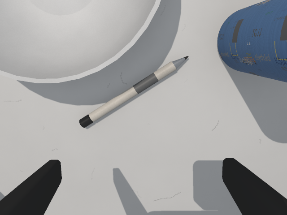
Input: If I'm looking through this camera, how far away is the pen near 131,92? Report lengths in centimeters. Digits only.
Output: 23.2
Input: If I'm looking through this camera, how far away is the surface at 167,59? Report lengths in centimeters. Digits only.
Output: 23.5
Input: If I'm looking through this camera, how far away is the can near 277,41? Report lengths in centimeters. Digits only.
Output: 13.4
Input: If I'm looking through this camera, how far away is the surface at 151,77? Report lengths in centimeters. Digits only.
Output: 23.0
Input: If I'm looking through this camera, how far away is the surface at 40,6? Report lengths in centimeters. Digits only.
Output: 21.8
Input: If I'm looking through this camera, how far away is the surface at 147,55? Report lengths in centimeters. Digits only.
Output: 23.4
